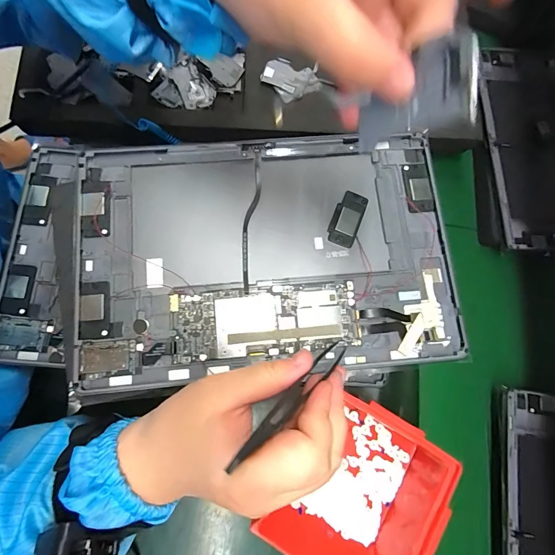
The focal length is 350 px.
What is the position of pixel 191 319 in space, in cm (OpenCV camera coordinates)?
(-5.8, 2.8, 23.1)

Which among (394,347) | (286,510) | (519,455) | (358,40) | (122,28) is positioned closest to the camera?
(358,40)

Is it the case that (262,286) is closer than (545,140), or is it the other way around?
(262,286)

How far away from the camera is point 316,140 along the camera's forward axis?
10.11 inches

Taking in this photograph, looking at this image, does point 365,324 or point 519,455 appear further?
point 519,455

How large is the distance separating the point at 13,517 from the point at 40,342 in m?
0.105

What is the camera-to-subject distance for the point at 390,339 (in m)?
0.238

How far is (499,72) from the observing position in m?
0.421

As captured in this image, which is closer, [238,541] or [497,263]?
[238,541]

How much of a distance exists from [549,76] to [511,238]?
22.3 cm

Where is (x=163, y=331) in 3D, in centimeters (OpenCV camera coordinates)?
(-7.5, 3.6, 22.8)

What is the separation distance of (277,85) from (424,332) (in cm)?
30.1

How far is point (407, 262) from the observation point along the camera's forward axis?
0.250 meters

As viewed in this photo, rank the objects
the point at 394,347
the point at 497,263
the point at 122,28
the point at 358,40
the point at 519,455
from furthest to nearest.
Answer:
the point at 497,263
the point at 519,455
the point at 394,347
the point at 122,28
the point at 358,40

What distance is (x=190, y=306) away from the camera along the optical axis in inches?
9.13

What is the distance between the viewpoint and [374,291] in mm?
243

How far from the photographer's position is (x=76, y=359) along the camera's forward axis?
0.216 m

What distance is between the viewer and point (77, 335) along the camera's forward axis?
220 mm

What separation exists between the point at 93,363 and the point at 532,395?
391mm

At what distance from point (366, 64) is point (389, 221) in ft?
0.445

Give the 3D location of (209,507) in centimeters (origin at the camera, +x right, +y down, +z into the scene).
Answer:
(-6.3, 21.0, 32.2)

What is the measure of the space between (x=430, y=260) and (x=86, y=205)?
0.244 metres

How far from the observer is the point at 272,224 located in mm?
250
